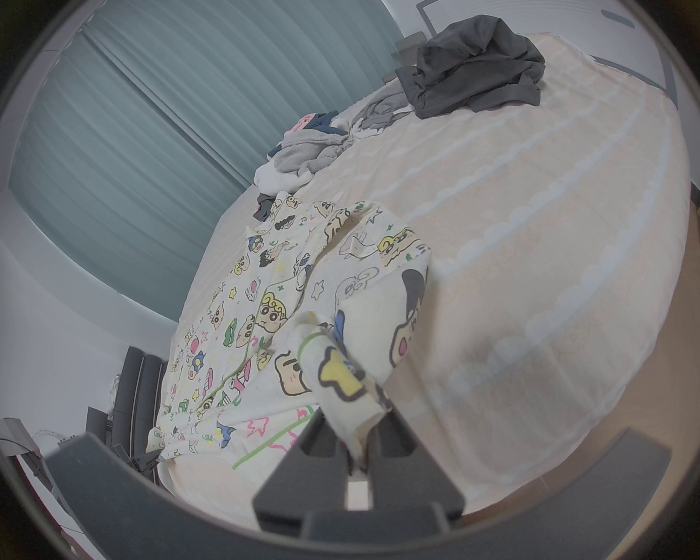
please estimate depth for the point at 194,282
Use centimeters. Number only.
69.2
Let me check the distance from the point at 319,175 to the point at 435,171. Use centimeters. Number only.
29.7
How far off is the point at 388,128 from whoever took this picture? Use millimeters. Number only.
383
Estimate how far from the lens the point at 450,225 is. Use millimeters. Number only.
165
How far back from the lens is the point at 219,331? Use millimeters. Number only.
304
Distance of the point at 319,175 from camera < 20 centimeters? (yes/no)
No.
